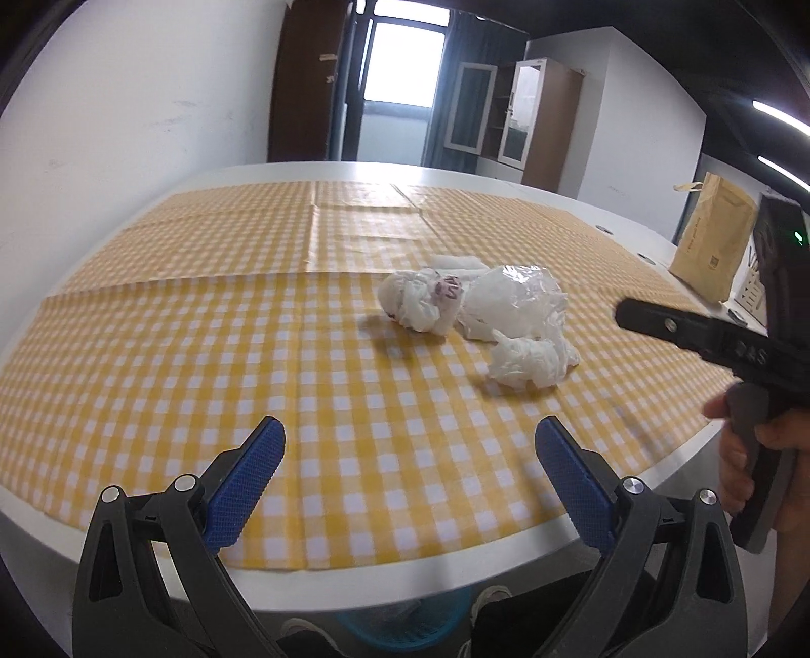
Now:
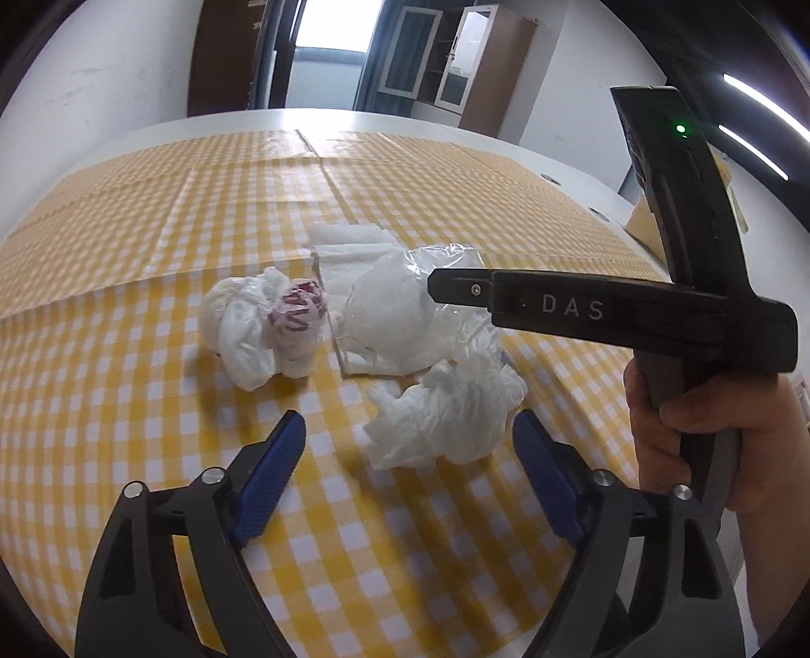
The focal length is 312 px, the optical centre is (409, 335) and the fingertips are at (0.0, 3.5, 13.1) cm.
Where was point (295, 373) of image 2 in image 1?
[440, 331]
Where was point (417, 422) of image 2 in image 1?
[518, 350]
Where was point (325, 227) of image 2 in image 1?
[440, 257]
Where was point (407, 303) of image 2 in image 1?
[506, 295]
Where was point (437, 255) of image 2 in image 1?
[524, 271]
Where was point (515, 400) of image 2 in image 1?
[572, 358]
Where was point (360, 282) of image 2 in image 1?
[473, 285]
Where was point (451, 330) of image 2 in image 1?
[535, 311]
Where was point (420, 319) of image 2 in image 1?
[515, 304]
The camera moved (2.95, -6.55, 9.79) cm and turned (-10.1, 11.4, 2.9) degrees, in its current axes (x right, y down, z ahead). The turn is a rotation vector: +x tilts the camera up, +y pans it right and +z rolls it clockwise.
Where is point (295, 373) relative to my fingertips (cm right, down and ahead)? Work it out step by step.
Match in image 1: (440, 331)
Lens distortion: small
Corrected for the turn = (440, 331) rotated by (10.1, -11.4, -2.9) degrees = (376, 275)
Shift in y = 275 - 373 = -98 px
Pixels from centre = 275 - 335 = -60 px
Depth = (focal length * move down - pixels from centre * move ahead) / shift = (312 * (-6.55) - (-60) * 9.79) / (-98) = (-2043.6 - (-587.4)) / (-98) = -1456.2 / (-98) = 14.9 cm
Right of the camera ~ -5.7 cm
Down from the camera ~ 1.9 cm
Offset = (right, down, depth) - fingertips = (-5.7, 1.9, 14.9) - (0.0, 3.5, 13.1) = (-5.7, -1.6, 1.8) cm
Between the fingers? no
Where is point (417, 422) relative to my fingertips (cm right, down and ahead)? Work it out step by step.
Match in image 1: (518, 350)
Lens distortion: small
Corrected for the turn = (518, 350) rotated by (10.1, -11.4, -2.9) degrees = (452, 291)
Shift in y = 291 - 422 = -131 px
Pixels from centre = 291 - 335 = -44 px
Depth = (focal length * move down - pixels from centre * move ahead) / shift = (312 * (-6.55) - (-44) * 9.79) / (-131) = (-2043.6 - (-430.76)) / (-131) = -1612.84 / (-131) = 12.3 cm
Right of the camera = (x - centre x) * depth / focal length = (417 - 409) * 12.3 / 312 = 0.3 cm
Down from the camera = (y - centre y) * depth / focal length = (422 - 335) * 12.3 / 312 = 3.4 cm
Offset = (right, down, depth) - fingertips = (0.3, 3.4, 12.3) - (0.0, 3.5, 13.1) = (0.3, -0.1, -0.8) cm
Between the fingers? yes
